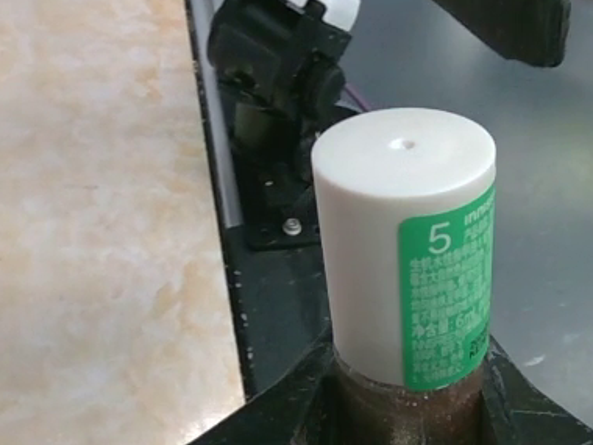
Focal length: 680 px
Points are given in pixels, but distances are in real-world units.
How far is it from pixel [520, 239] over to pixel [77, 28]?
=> Best guess: 16.4 inches.
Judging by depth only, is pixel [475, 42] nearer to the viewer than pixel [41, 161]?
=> no
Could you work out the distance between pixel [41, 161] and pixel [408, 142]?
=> Straight line: 19.1 inches.
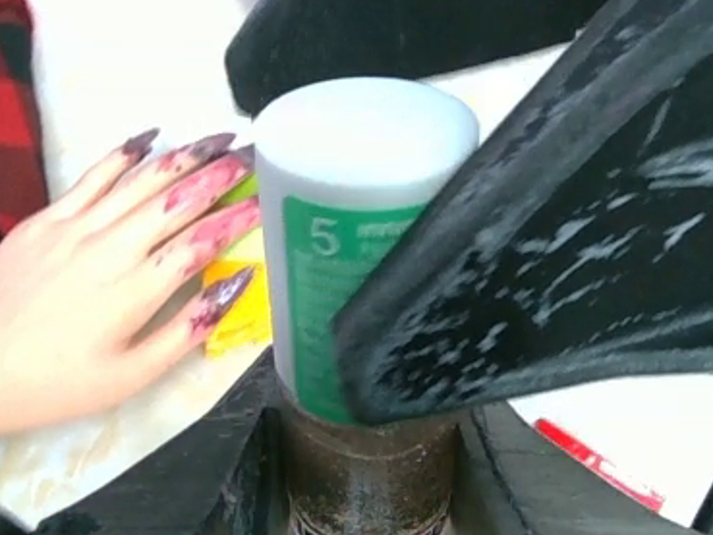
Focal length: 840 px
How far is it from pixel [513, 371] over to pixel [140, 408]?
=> Best guess: 13.0 inches.
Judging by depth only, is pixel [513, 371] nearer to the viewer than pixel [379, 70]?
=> yes
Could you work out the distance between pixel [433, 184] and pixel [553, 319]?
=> Straight line: 0.7 inches.
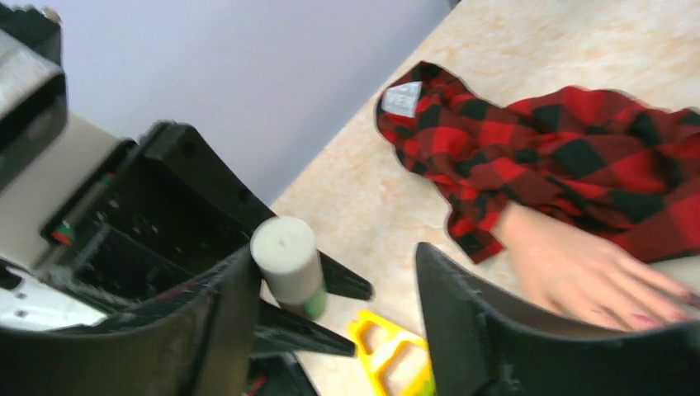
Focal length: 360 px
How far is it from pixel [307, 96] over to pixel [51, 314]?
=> Best guess: 20.9 inches.
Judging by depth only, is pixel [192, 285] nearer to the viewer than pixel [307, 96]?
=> yes
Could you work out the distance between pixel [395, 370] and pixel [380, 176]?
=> Straight line: 11.7 inches.
